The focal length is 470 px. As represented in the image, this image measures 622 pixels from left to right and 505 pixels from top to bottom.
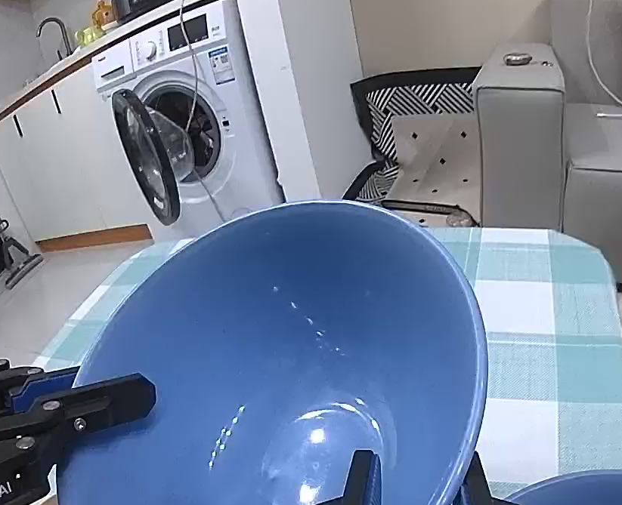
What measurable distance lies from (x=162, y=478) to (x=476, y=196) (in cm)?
154.1

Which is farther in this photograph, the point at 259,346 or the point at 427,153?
the point at 427,153

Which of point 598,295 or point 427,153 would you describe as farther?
point 427,153

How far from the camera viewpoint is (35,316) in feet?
5.883

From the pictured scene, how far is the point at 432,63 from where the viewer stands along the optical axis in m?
1.581

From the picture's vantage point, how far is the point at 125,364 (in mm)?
192

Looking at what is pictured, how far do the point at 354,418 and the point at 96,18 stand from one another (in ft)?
7.585

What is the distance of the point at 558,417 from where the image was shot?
280 millimetres

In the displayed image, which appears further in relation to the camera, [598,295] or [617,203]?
[617,203]

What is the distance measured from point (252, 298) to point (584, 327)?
0.294m

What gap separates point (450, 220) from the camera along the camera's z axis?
142.0 cm

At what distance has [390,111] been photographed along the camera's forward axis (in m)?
1.729

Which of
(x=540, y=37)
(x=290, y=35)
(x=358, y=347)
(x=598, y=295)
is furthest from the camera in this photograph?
(x=540, y=37)

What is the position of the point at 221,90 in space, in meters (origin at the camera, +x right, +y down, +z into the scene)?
(-0.285, -0.494, 1.326)

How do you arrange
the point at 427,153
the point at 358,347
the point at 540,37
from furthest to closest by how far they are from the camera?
the point at 427,153
the point at 540,37
the point at 358,347

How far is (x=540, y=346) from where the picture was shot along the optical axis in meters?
0.342

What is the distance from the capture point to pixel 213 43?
4.080 feet

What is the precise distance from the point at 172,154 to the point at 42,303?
104.9 centimetres

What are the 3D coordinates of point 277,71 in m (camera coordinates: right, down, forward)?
(-0.115, -0.524, 1.268)

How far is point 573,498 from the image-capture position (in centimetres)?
16.0

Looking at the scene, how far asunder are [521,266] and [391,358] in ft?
1.045

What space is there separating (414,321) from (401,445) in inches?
1.88

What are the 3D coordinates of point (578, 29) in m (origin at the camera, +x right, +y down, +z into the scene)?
(0.760, -0.753, 1.156)
